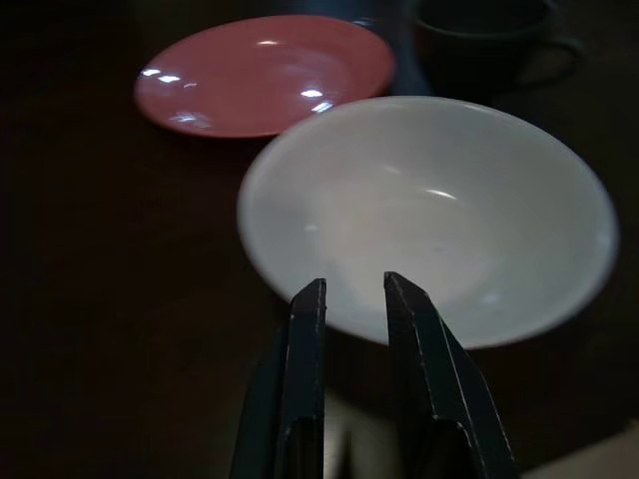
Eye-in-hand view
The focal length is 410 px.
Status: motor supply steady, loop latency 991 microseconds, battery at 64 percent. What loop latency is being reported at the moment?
The reported loop latency is 991 microseconds.
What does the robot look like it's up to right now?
It seems to be reaching towards the dishes on a dark table, perhaps to pick one up.
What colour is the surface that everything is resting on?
Very dark brown
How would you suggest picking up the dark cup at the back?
Grip it gently by its handle or rim and keep it upright in case there's something inside.
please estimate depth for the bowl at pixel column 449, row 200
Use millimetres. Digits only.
230
